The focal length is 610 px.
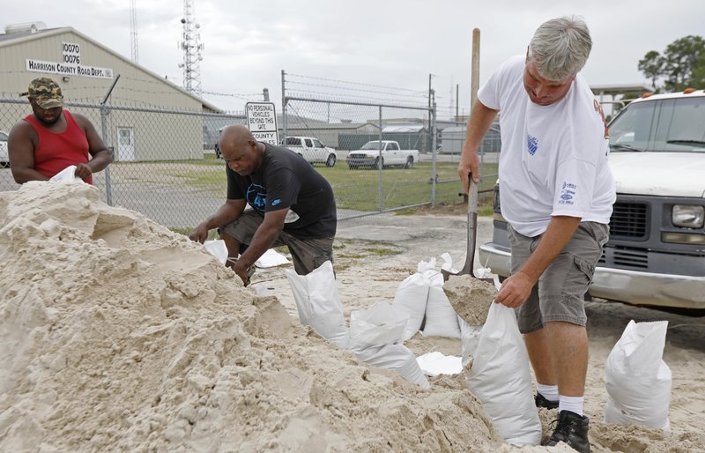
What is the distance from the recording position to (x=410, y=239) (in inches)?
382

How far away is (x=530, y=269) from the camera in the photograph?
2.53 meters

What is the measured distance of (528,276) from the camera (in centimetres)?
254

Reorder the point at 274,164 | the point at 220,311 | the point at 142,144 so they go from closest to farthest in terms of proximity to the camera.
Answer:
1. the point at 220,311
2. the point at 274,164
3. the point at 142,144

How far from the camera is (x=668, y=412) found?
3.21m

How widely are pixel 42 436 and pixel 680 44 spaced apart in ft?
127

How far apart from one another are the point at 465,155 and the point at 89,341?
2.13 meters

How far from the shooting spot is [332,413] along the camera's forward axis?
80.5 inches

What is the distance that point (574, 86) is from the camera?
258 cm

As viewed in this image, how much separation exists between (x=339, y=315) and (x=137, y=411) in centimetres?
172

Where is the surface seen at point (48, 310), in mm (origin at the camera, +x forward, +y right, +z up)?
(2215, -1110, -308)

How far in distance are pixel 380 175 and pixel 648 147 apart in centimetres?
652

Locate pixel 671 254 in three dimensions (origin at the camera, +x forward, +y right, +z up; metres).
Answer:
(4.21, 2.21, -0.19)

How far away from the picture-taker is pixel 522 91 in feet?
9.27

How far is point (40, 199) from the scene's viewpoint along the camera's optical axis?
9.43ft

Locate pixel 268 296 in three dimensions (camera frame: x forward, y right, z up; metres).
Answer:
(2.87, -0.40, -0.33)

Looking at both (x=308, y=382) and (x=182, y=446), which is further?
(x=308, y=382)

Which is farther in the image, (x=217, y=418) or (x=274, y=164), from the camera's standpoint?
(x=274, y=164)

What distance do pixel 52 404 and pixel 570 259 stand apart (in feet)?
6.85

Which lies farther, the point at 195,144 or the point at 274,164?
the point at 195,144

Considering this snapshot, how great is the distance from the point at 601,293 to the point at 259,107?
196 inches

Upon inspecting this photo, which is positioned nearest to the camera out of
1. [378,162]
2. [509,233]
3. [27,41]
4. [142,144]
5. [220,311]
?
[220,311]

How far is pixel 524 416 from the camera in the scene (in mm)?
2682
